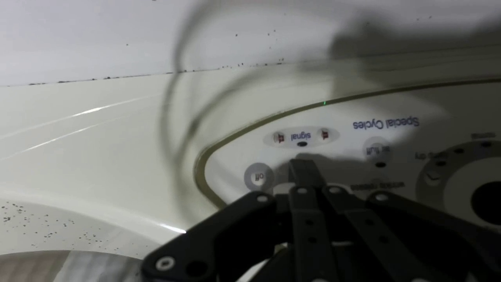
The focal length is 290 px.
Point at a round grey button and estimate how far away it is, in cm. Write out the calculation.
Location: (258, 174)
Endpoints: (244, 176), (273, 176)
Apparent size = 273 - 244 = 29 px
Real size ~ 1.8 cm
Depth = focal length * real size / apparent size = 290 * 1.8 / 29 = 18.0 cm
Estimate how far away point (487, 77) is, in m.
0.190
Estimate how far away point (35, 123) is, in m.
0.195
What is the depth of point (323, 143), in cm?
18.1
